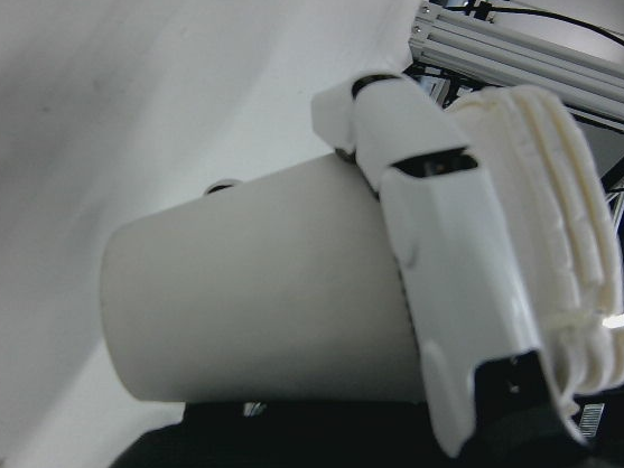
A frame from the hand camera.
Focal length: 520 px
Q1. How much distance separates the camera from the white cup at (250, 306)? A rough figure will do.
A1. By my estimate, the white cup at (250, 306) is 10 cm from the camera.

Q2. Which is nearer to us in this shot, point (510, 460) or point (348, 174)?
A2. Checking point (510, 460) against point (348, 174), the one with less depth is point (510, 460).

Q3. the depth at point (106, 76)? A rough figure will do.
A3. Seen from the camera, point (106, 76) lies at a depth of 15 cm.

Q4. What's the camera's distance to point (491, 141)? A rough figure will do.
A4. The z-distance from the camera to point (491, 141) is 9 cm.

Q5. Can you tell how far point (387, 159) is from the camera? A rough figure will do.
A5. The estimated depth of point (387, 159) from the camera is 9 cm.

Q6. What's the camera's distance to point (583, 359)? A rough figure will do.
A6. Measured from the camera, point (583, 359) is 8 cm away.

